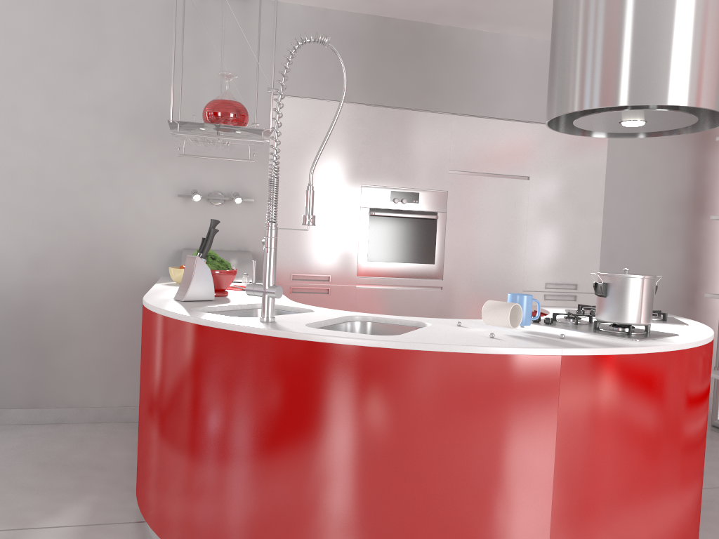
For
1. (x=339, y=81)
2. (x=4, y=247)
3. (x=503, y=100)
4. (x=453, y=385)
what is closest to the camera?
(x=453, y=385)

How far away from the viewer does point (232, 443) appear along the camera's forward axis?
6.18 ft

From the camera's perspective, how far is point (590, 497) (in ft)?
5.85

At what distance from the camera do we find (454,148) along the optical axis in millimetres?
4164

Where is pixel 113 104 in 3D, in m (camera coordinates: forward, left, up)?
(3.63, 1.43, 0.96)

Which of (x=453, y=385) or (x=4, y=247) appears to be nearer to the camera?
(x=453, y=385)

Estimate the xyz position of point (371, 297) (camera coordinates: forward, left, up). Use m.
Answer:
(4.08, -0.08, -0.19)

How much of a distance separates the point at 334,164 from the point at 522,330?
220 centimetres

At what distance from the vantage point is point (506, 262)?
14.1 ft

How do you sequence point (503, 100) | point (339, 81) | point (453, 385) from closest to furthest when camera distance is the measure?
1. point (453, 385)
2. point (339, 81)
3. point (503, 100)

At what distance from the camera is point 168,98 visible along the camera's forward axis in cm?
370

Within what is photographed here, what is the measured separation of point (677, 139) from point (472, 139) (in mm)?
1634

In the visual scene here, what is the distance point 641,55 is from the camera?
2082 millimetres

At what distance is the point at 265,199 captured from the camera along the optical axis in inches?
153

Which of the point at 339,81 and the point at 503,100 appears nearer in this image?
the point at 339,81

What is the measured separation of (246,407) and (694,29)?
1891 mm

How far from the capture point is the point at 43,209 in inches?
141

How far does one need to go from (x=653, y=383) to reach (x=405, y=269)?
2.36 m

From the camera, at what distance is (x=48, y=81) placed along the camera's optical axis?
3.54m

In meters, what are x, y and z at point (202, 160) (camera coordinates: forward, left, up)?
(3.77, 0.95, 0.66)

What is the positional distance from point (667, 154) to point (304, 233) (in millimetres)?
2757

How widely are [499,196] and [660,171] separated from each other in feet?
4.28

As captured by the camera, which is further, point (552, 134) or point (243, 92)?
point (552, 134)
